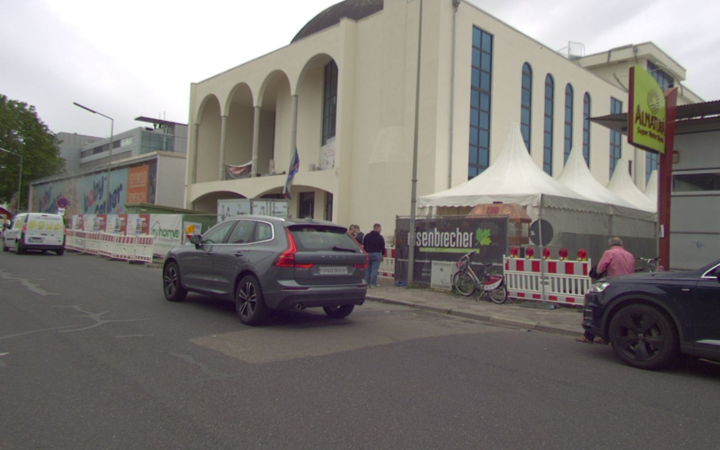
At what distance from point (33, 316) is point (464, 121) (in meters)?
18.7

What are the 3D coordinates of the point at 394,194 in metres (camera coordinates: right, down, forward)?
(1.53, -1.28, 22.66)

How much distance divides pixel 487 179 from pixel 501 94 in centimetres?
854

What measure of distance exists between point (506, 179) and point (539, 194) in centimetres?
205

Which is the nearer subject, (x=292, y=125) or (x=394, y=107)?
(x=394, y=107)

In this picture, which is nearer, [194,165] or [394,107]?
[394,107]

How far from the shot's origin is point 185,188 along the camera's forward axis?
4389cm

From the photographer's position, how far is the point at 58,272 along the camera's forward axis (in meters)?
15.6

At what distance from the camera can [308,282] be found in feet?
22.8

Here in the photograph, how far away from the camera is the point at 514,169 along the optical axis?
18.0 metres

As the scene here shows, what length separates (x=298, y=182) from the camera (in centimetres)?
2814

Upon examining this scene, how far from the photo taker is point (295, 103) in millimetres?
28892

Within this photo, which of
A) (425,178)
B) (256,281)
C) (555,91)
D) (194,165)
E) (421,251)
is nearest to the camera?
(256,281)

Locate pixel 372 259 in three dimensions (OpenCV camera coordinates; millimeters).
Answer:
(194, 482, 7488)

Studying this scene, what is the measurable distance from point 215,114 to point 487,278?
32.1 m

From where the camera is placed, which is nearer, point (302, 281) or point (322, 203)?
point (302, 281)

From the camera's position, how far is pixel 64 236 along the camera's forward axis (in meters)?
22.8

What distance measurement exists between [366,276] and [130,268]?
551 inches

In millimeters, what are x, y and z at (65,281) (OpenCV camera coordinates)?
(-6971, 1296, 12613)

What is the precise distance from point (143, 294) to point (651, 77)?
39.3ft

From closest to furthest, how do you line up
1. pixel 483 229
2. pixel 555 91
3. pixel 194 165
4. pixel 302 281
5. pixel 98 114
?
pixel 302 281
pixel 483 229
pixel 555 91
pixel 98 114
pixel 194 165

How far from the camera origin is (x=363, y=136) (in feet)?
82.0

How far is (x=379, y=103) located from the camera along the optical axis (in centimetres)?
2424
